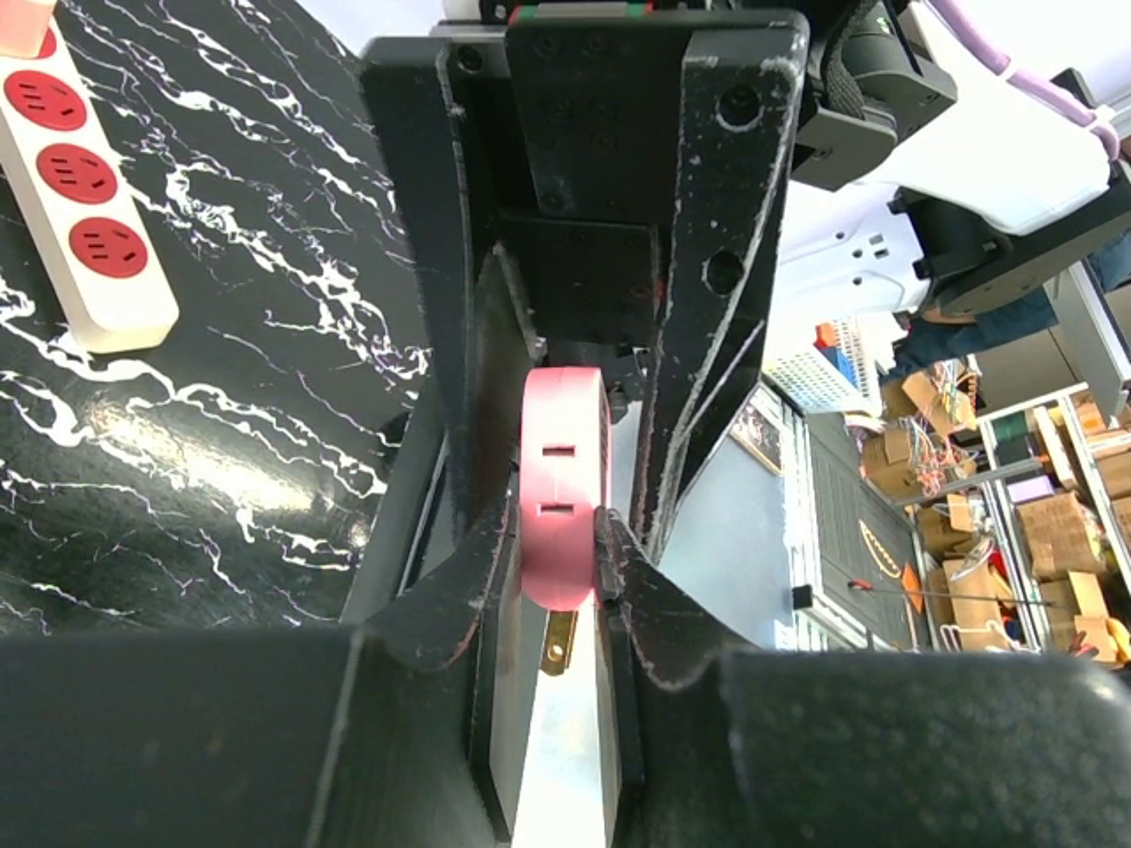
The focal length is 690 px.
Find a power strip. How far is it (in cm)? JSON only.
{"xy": [57, 154], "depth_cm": 36.9}
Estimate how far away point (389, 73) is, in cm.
14.0
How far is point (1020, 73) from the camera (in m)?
0.310
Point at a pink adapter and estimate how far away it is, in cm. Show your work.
Location: (562, 469)
Edge pixels: (565, 368), (565, 610)
Size in pixels = 610 - 368 = 242 px
Real size: about 5.4 cm
Distance = focal length * real size / size in pixels = 690 * 5.4 / 242 = 15.4 cm
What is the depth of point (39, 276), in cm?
36.9
